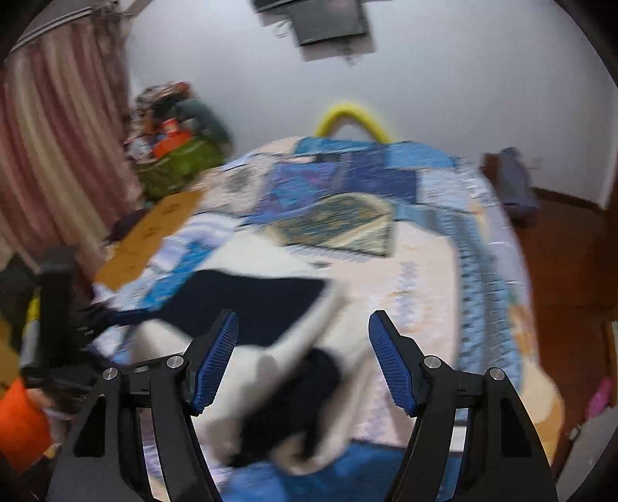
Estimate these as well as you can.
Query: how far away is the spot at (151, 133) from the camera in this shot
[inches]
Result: About 56.0 inches.
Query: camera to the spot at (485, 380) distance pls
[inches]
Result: About 2.2 inches.
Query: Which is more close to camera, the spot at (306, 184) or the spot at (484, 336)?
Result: The spot at (484, 336).
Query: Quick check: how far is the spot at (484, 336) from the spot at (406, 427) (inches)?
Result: About 4.8 inches.
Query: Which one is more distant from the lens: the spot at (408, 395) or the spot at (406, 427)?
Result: The spot at (406, 427).
